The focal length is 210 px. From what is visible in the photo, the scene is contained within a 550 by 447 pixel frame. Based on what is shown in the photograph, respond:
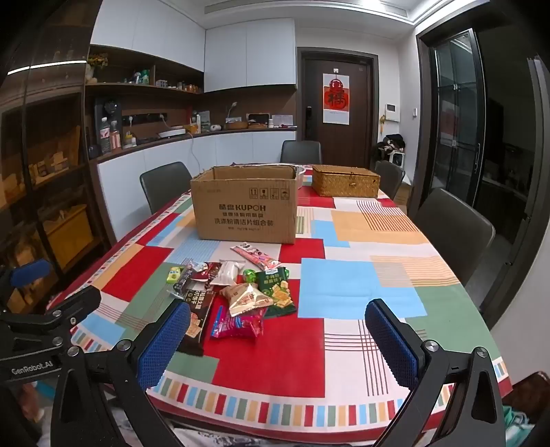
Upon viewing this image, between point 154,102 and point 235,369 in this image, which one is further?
point 154,102

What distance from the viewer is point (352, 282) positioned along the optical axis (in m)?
0.363

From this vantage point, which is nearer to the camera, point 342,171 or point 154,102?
point 342,171

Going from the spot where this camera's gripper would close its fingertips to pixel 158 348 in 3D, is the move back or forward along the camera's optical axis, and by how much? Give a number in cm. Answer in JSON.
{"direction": "back", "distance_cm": 5.9}

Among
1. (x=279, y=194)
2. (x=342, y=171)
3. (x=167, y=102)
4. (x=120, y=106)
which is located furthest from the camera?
(x=167, y=102)

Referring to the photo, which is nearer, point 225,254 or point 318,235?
point 225,254

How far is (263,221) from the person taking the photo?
17.83 inches

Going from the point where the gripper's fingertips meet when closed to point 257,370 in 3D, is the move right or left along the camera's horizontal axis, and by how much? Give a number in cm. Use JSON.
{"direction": "left", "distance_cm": 2.6}

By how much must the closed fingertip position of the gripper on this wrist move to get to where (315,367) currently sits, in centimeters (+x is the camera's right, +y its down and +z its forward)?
(4.5, 12.3, 9.4)

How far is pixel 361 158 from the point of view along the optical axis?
2458mm

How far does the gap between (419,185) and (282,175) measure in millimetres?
1887

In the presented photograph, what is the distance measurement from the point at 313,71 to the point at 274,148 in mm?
1192

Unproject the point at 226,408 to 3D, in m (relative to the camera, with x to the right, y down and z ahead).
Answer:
(-0.057, 0.189, 0.173)

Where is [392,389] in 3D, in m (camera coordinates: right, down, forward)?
(0.139, 0.185, 0.180)

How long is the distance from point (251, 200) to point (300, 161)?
62.40 inches

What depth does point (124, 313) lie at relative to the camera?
0.924 feet

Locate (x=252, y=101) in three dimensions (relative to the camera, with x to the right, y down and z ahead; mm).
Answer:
(-296, -1587, 2097)

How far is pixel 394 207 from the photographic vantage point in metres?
0.685

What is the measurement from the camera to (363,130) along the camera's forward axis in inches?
89.48

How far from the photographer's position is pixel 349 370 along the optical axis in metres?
0.215

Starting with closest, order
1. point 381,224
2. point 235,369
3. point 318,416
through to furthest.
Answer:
1. point 318,416
2. point 235,369
3. point 381,224

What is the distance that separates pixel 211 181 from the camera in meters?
0.416

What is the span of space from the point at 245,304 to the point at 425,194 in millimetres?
2172

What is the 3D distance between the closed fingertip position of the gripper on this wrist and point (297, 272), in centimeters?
26.6

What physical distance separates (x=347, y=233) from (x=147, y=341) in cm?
51.4

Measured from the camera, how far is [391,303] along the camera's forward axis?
0.309m

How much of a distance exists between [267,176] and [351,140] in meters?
2.318
